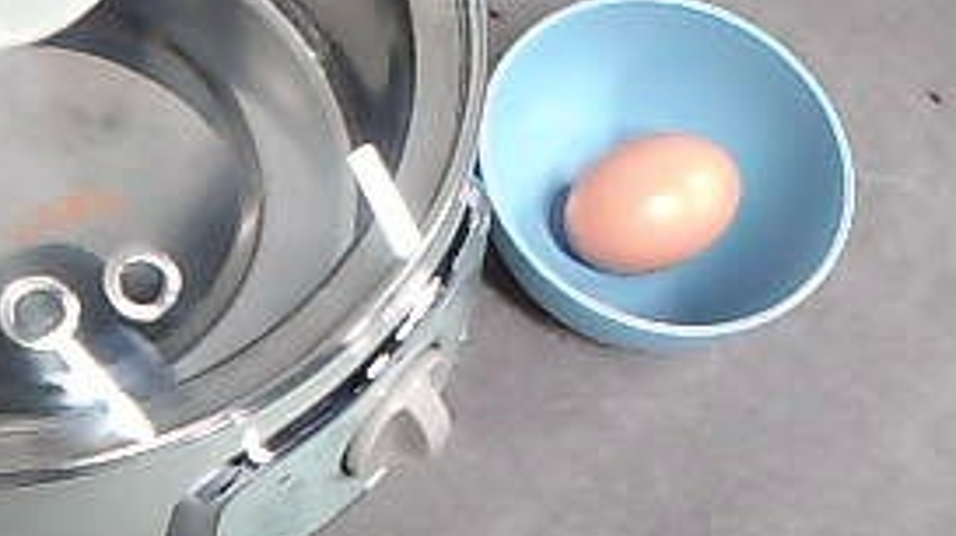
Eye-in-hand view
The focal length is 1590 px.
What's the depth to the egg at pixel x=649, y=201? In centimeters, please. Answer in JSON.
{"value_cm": 49.5}
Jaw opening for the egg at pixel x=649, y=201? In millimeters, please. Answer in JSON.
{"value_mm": 54}
